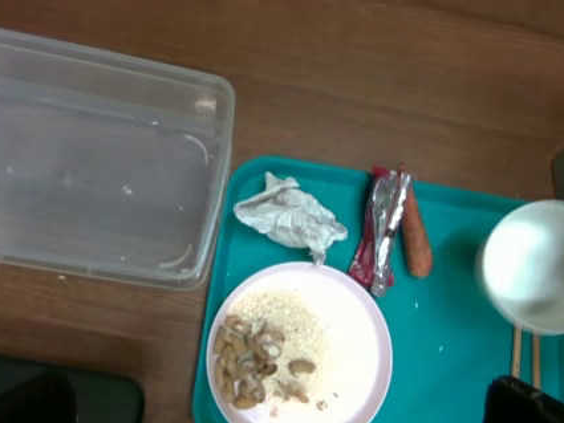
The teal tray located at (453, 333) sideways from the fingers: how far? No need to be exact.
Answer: 19 cm right
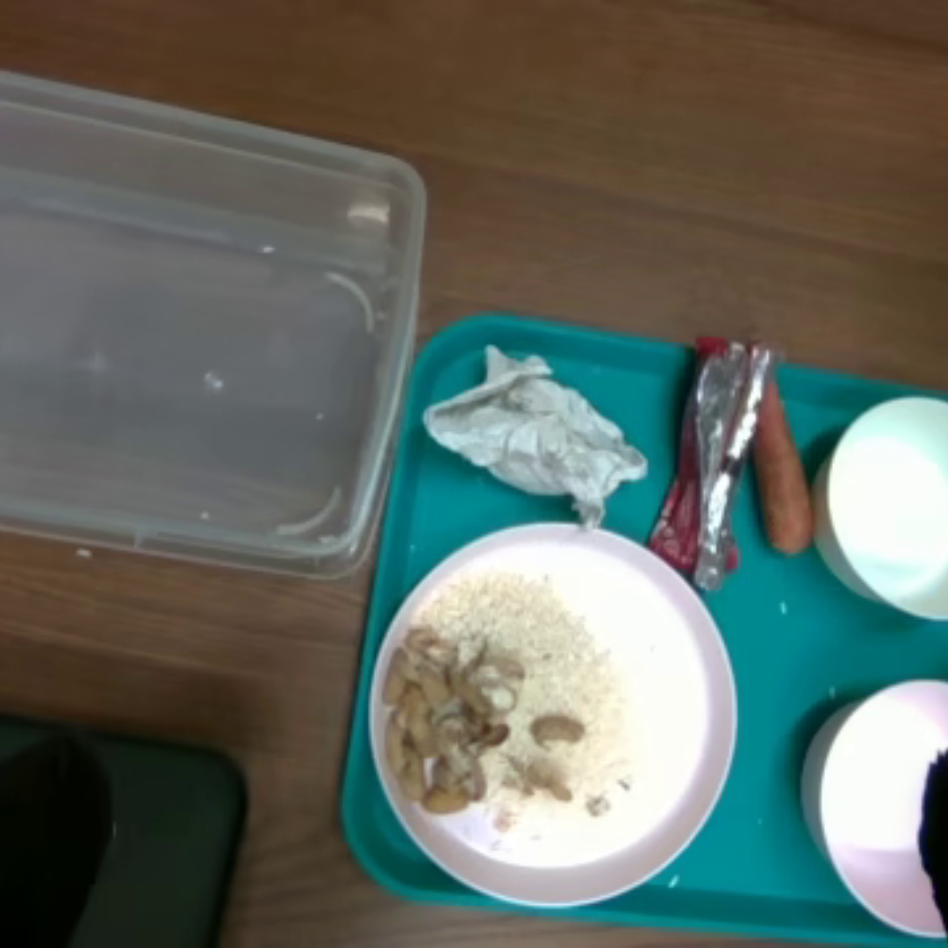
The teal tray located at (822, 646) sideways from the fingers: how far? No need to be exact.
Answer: 17 cm right
